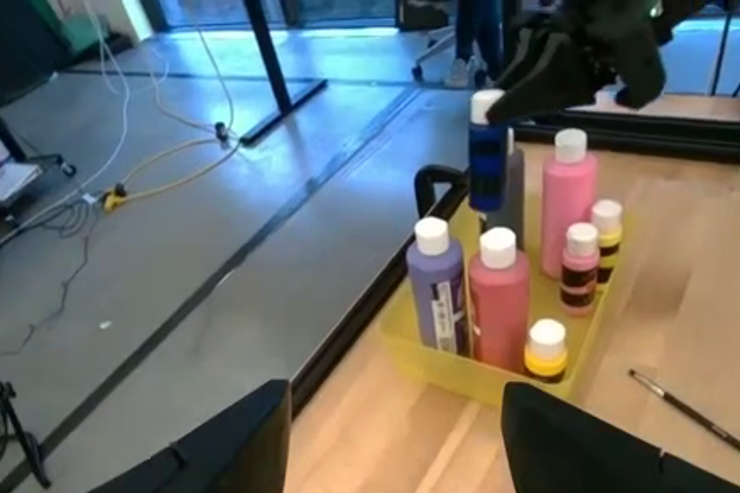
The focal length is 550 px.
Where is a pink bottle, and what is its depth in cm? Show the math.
Position in the image: (499, 272)
Opposite edges: (472, 300), (527, 300)
Apparent size = 527 - 472 = 55 px
Real size: about 4.4 cm
Distance = focal length * real size / apparent size = 550 * 4.4 / 55 = 44.0 cm
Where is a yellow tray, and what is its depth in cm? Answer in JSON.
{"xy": [477, 380], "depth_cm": 49.1}
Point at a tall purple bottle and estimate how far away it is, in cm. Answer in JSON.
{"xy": [435, 254], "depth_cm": 46.1}
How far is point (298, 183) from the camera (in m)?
2.592
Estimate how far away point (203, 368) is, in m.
1.843
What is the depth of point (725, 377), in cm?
48.3
